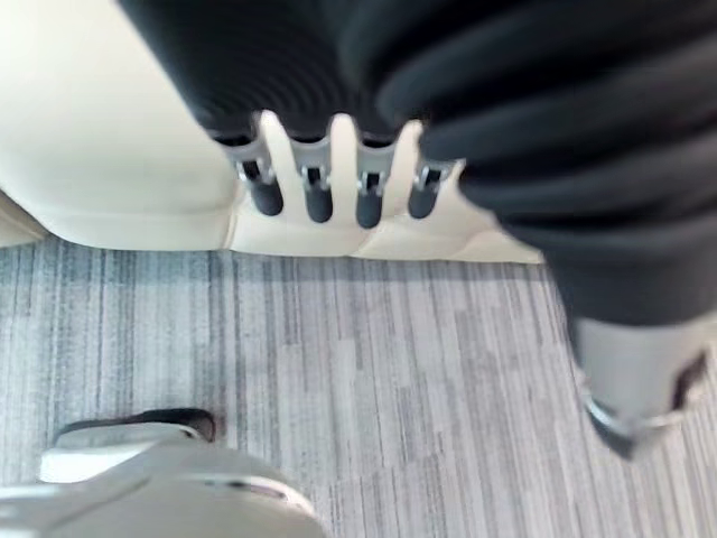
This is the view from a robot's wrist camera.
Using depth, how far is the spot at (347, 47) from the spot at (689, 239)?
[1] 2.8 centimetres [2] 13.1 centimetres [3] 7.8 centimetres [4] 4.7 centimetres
3

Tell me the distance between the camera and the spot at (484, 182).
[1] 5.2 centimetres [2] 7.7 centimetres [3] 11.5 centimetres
2

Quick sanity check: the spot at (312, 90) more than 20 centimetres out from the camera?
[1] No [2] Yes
1

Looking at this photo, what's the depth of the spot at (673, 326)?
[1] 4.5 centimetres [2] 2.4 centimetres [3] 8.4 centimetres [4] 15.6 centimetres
3

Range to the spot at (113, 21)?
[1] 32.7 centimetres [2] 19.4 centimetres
2

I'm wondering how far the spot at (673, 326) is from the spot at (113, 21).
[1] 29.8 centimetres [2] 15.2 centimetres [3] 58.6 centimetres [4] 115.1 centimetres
1

